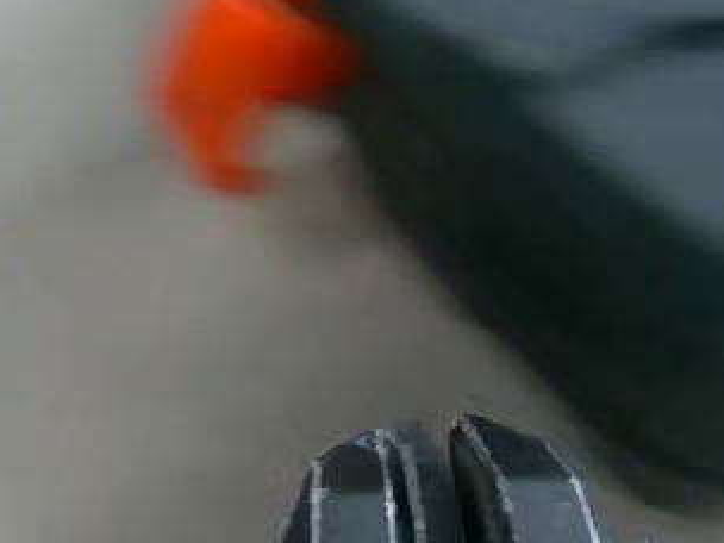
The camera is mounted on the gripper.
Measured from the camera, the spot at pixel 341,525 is 68 mm away.
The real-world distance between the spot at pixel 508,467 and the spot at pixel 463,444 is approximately 7 mm.
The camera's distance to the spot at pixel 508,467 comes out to 75 mm.
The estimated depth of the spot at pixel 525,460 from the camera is 76 mm.
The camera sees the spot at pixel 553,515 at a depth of 70 mm.
